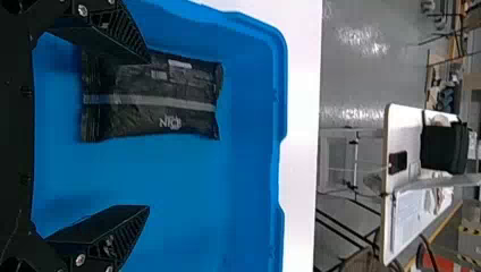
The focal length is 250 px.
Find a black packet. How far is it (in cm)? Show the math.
Pixel: (154, 99)
Edge pixels: (84, 96), (218, 96)
Size in the image = 218 - 84 = 134 px
Physical size ≈ 13.1 cm
Distance = focal length × physical size / size in the image = 250 × 13.1 / 134 = 24.4 cm
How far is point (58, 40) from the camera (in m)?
0.200
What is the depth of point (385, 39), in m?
2.587
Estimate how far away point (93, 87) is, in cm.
20.7
